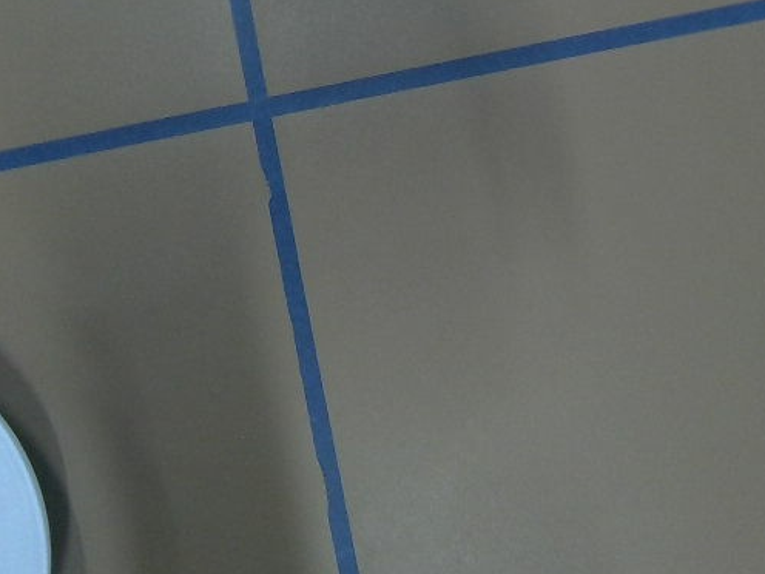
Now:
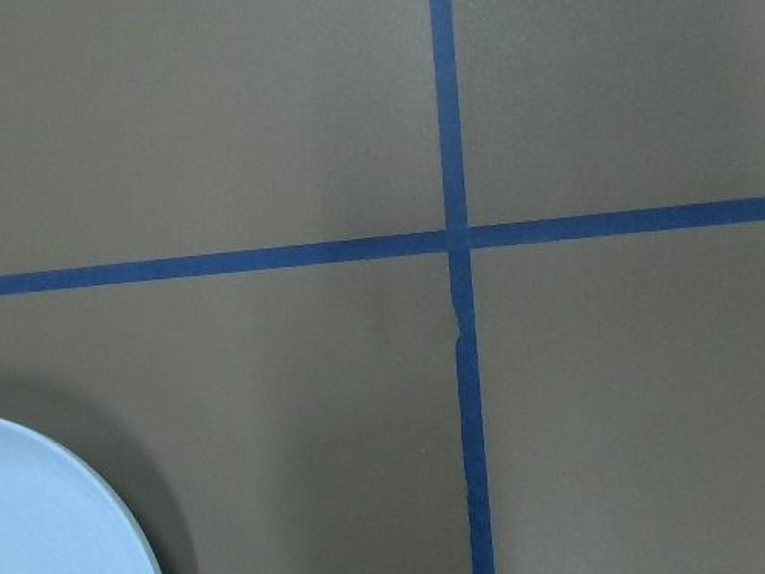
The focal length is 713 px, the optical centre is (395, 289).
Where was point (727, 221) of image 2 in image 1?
[487, 71]
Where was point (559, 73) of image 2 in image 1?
out of view
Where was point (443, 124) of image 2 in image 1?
[234, 2]
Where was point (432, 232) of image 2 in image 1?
[236, 104]
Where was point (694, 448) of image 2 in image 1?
[477, 266]
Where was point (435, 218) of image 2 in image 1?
[237, 91]
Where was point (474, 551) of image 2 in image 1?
[305, 380]
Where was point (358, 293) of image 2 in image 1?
[174, 168]
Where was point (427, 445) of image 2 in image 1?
[254, 296]
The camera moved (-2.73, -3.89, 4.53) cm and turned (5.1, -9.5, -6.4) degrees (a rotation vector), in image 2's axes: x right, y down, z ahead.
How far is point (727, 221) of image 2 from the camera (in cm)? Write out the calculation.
In image 1: (487, 71)
Lens distortion: small
With the camera's turn undone = (487, 71) rotated by (-5.1, 9.5, 6.4) degrees = (628, 150)
Parallax in x = 628 - 727 = -99 px
Pixels from centre = 628 - 395 = 233 px
Depth = (focal length * move right - pixels from centre * move ahead) / parallax = (713 * (-2.73) - 233 * 4.53) / (-99) = (-1946.49 - 1055.49) / (-99) = -3001.98 / (-99) = 30.3 cm
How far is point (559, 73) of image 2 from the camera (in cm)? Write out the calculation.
In image 1: out of view, so can't triangulate
Depth by eye ≈ 32.2 cm
